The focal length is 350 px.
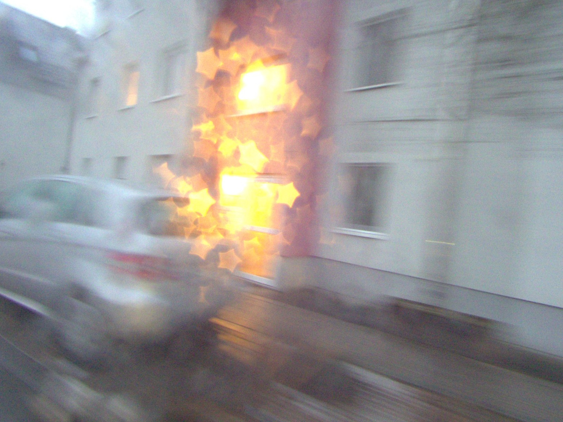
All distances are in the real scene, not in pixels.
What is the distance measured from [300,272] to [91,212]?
14.5ft

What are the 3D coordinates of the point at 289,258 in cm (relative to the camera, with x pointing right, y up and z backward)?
(15, -88, -667)

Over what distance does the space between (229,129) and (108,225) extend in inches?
211

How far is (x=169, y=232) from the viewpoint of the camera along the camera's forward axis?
317cm

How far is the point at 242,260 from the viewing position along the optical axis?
13.1ft

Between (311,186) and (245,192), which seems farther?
(245,192)

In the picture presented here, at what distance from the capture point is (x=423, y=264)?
18.9ft

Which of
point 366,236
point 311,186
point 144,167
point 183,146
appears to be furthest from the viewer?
point 144,167

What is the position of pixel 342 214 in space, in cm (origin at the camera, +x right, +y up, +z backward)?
(123, -7, -698)

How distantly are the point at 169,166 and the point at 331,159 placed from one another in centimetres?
434

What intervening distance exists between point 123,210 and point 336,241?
4658mm

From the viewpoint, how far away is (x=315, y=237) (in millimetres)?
7199

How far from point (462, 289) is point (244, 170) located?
4.75 meters

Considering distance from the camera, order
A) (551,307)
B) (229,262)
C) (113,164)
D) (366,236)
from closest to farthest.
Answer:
(229,262) < (551,307) < (366,236) < (113,164)

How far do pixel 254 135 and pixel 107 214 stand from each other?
4.66m

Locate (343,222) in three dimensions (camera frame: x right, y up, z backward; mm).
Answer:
(1261, -227, -7004)

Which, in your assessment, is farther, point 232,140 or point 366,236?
point 232,140

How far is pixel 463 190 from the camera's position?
5.42 metres

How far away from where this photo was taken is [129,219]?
301 centimetres

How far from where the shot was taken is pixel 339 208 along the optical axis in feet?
22.9

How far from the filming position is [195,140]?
8010 millimetres

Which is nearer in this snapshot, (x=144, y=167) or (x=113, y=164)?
(x=144, y=167)

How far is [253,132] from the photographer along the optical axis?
7493mm
